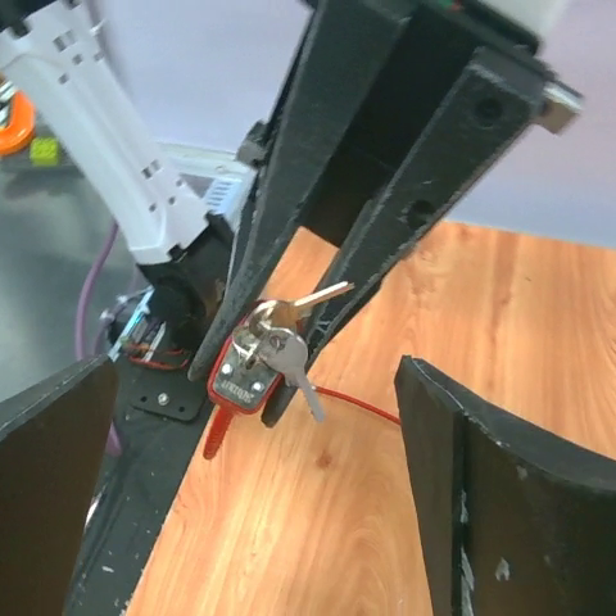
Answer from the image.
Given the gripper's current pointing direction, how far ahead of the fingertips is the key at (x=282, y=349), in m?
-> 0.012 m
